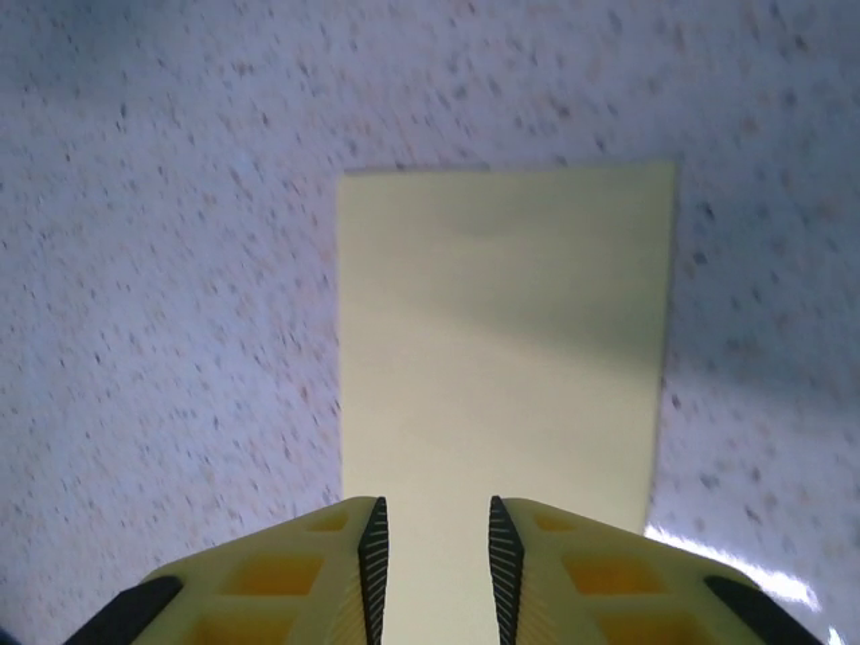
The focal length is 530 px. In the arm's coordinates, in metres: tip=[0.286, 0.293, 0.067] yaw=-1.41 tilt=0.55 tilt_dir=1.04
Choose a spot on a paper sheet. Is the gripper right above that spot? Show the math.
Paper sheet: at (504, 337)
Where the gripper would land: (530, 427)
Error right in the image: about -0.007 m
Error up in the image: about 0.025 m
Image right, in the arm's axes = (cos(yaw), sin(yaw)) = (cos(-1.41), sin(-1.41)) = (0.160, -0.987)
Image up, in the arm's axes = (-sin(yaw), cos(yaw)) = (0.987, 0.160)
Move = error right * image right + error up * image up = -0.007 * (0.160, -0.987) + 0.025 * (0.987, 0.160) = (0.024, 0.011) m
Goal = tip + move = (0.286, 0.293) + (0.024, 0.011) = (0.310, 0.304) m
Distance to move = sqrt(0.024^2 + 0.011^2) = 0.026 m
Lined up (within 0.02 m)? 0.026 >= 0.02, so no
